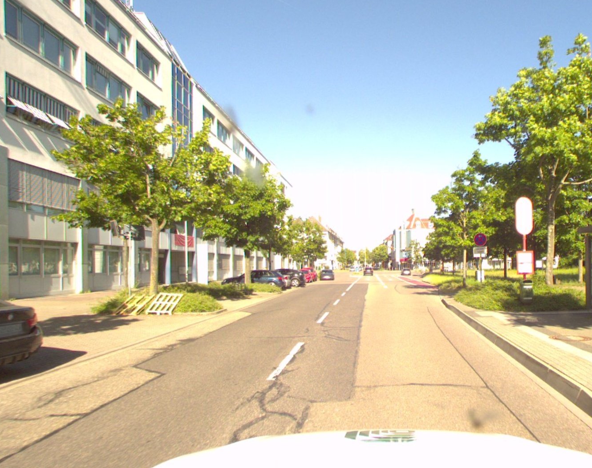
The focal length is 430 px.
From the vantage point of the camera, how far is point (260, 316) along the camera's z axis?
45.2 feet

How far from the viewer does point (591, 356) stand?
555 cm

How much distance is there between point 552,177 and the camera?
14166 millimetres

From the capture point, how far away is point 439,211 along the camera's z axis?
27580mm

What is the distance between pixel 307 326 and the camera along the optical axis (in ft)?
36.2

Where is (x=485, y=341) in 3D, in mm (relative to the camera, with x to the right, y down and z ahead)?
(3968, 2198, 8311)

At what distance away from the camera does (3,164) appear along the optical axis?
2184 cm

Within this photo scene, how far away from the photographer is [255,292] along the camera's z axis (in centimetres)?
2640

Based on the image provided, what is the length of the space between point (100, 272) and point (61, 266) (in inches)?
135

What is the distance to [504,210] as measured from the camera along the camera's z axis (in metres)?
29.0

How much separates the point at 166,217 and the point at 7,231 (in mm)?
9071

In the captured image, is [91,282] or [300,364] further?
[91,282]

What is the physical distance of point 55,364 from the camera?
764cm

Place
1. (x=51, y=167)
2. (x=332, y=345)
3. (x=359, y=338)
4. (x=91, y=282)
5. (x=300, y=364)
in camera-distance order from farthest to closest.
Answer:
1. (x=91, y=282)
2. (x=51, y=167)
3. (x=359, y=338)
4. (x=332, y=345)
5. (x=300, y=364)

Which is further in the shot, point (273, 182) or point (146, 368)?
point (273, 182)

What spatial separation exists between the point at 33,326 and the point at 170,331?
4.44 metres

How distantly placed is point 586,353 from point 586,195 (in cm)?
2405

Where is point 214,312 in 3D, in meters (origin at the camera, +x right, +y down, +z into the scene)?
(-2.60, 2.68, 15.33)

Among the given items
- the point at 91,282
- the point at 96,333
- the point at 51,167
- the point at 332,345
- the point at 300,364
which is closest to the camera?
the point at 300,364

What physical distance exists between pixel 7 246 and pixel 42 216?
2.61 meters

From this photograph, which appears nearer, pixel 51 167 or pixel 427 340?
pixel 427 340

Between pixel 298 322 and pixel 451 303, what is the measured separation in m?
7.31

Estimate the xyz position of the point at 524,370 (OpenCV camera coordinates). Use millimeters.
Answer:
(3421, 2006, 5833)
